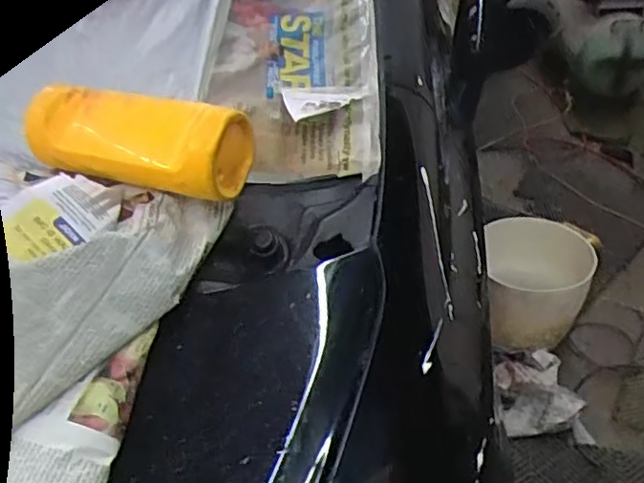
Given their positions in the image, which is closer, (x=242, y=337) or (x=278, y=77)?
(x=242, y=337)

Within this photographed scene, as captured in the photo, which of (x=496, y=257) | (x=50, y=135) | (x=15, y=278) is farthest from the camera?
(x=496, y=257)

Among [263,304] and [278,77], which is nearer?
[263,304]

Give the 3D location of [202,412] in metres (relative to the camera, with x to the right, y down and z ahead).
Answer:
(-0.092, 0.132, 0.491)

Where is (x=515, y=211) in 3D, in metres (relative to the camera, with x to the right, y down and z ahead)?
(0.723, -0.112, 2.387)

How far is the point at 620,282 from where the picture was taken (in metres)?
2.055

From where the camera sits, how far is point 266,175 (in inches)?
25.96

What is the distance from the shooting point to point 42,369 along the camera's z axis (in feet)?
1.487

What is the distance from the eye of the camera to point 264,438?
48.4 centimetres

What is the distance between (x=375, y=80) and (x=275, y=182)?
0.170 meters

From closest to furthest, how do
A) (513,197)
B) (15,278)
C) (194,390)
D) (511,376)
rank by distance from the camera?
(15,278), (194,390), (511,376), (513,197)

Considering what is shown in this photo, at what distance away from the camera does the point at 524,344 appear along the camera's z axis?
5.604 feet

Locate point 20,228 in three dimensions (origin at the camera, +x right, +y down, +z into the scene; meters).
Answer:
(-0.236, -0.010, 0.500)

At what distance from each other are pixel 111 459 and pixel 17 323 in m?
0.116

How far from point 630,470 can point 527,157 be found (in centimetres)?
148.8

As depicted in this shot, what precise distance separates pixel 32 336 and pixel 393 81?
0.439 m

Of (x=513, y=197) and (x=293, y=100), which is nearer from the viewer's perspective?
(x=293, y=100)

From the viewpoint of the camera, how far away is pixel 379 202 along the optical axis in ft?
2.082

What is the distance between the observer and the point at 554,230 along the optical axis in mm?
2062

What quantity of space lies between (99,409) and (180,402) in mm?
62

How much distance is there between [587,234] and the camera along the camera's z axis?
6.865 feet

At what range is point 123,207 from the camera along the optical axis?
1.881 ft

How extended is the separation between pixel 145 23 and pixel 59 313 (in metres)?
0.395
